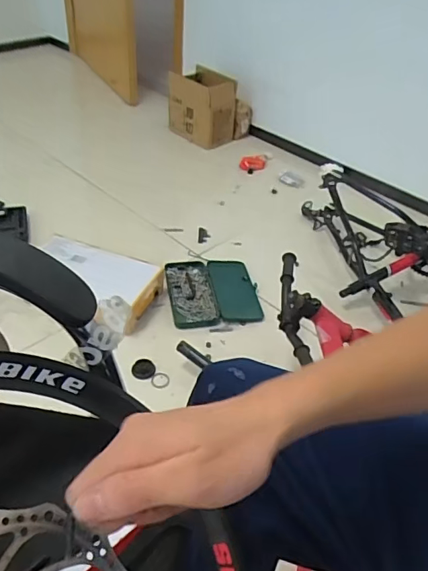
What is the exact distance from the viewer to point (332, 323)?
3.372 ft

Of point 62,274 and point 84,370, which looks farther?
point 84,370

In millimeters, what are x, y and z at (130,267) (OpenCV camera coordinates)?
(-225, -48, 1283)

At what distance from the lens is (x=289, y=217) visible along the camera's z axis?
1.67m

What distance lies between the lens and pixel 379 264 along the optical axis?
143.4cm

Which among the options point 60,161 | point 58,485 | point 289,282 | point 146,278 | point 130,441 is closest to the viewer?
point 130,441

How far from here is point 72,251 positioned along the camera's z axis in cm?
128.4

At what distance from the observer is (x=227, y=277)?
1.40m

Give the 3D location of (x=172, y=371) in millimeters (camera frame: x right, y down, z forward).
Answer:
(-99, 206, 1141)

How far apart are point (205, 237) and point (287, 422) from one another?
1.29 metres

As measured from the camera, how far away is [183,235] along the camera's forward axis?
153.8 cm

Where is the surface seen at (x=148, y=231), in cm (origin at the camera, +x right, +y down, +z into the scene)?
(-20.7, -17.1, 152.9)

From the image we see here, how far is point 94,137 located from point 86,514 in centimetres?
184.1

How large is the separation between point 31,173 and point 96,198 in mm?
227

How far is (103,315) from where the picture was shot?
0.43m

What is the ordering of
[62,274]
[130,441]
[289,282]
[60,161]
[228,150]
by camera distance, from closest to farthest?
1. [130,441]
2. [62,274]
3. [289,282]
4. [60,161]
5. [228,150]

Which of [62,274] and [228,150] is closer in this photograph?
[62,274]

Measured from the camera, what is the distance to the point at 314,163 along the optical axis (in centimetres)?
192.3

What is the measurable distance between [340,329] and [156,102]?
154.1 centimetres

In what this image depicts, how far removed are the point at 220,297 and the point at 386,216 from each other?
1.831 ft

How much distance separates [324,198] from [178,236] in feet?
1.68

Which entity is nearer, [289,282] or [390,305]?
[289,282]

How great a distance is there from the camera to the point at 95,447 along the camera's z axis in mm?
479
